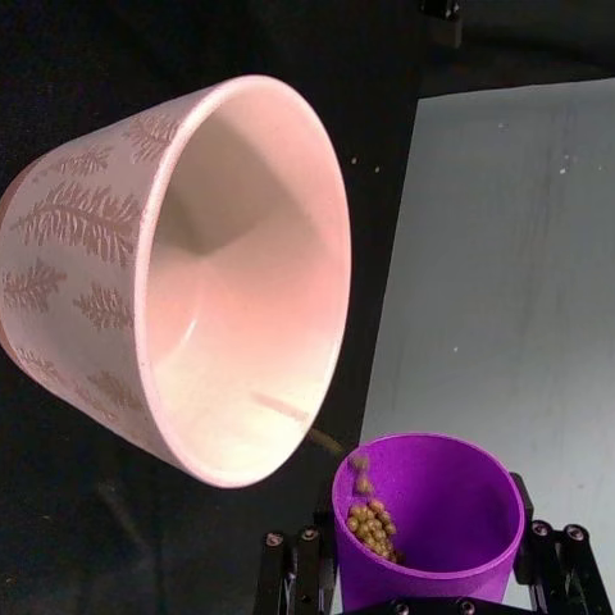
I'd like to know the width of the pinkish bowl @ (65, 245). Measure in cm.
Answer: Approximately 13.4cm.
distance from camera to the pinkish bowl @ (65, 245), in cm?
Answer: Approximately 12.8cm.
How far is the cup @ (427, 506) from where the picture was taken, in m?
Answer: Approximately 0.164m.
